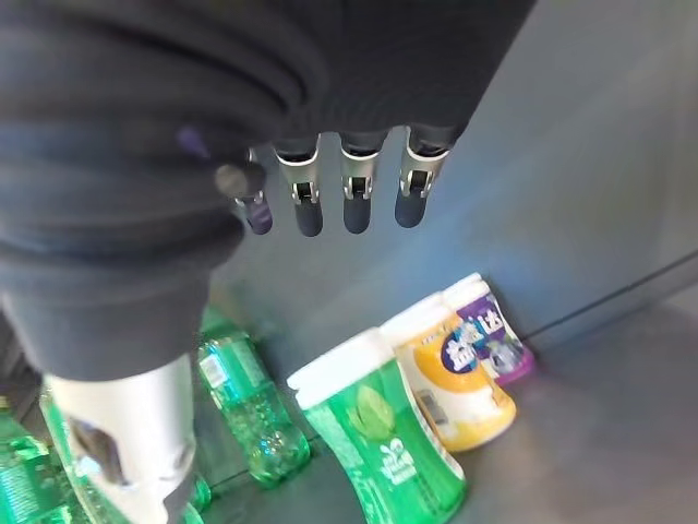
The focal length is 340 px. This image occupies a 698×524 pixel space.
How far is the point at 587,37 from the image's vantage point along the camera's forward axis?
27.7 cm

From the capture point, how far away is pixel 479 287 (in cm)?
29.0

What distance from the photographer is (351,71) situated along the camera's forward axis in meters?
0.060

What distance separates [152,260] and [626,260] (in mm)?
347

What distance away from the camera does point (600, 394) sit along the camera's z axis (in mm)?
184

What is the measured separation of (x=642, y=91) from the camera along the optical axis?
263 millimetres

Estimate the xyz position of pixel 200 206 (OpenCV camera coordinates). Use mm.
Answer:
(-24, -13, 63)

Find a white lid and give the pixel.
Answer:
[343, 368]

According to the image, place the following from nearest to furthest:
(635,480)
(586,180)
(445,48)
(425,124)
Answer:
(445,48) → (425,124) → (635,480) → (586,180)

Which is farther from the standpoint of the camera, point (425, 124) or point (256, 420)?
point (256, 420)

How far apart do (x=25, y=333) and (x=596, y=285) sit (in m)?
0.360

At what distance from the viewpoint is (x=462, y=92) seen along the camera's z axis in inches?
2.75

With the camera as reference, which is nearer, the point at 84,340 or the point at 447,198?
the point at 84,340

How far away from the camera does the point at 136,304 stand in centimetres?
6.5

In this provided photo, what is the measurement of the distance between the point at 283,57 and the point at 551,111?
0.331 m

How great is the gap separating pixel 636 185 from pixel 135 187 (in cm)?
35.5

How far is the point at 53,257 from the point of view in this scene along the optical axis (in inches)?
2.18

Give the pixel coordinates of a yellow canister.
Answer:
(454, 378)

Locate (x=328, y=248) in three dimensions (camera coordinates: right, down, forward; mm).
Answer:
(-3, -37, 413)
